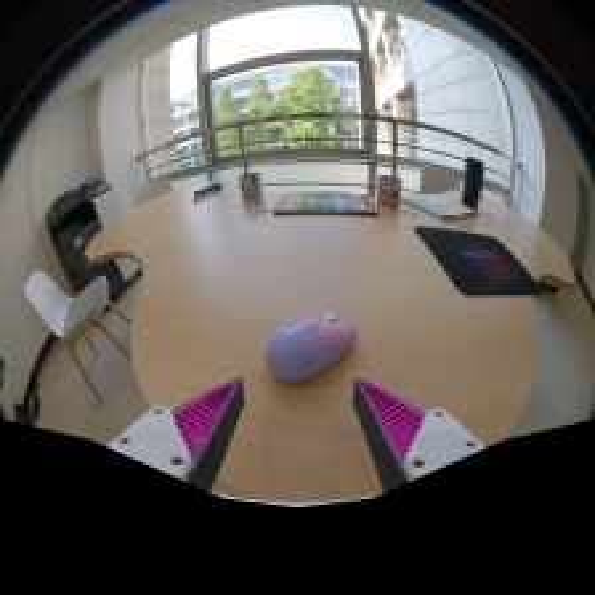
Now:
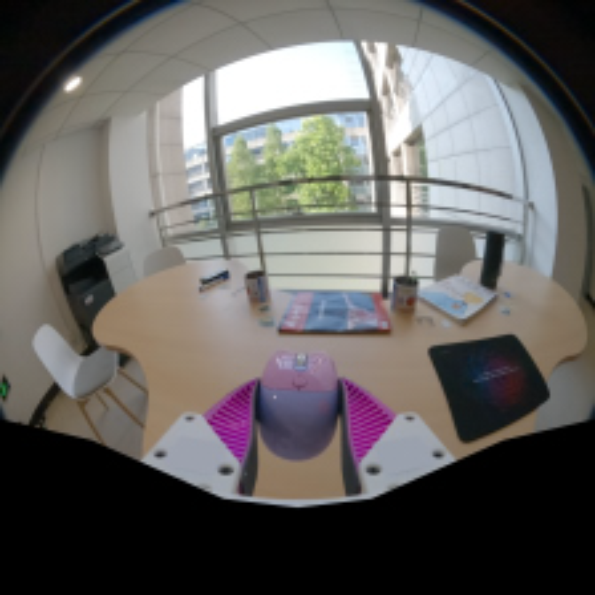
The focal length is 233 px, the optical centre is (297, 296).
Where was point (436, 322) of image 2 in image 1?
[420, 215]
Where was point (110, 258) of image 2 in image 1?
[99, 200]
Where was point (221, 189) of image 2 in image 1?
[210, 127]
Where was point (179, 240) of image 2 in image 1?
[165, 179]
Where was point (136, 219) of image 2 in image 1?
[124, 164]
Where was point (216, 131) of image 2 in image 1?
[206, 76]
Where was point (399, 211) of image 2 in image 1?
[386, 148]
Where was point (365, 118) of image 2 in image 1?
[355, 70]
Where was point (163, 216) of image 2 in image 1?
[150, 158]
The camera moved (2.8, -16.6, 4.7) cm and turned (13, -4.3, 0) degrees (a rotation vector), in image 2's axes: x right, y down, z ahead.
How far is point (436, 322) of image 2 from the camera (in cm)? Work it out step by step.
In image 1: (420, 215)
Lens distortion: too large to triangulate
Estimated depth ≈ 52.4 cm
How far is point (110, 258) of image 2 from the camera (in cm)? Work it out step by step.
In image 1: (99, 200)
Lens distortion: too large to triangulate
Estimated depth ≈ 142.4 cm
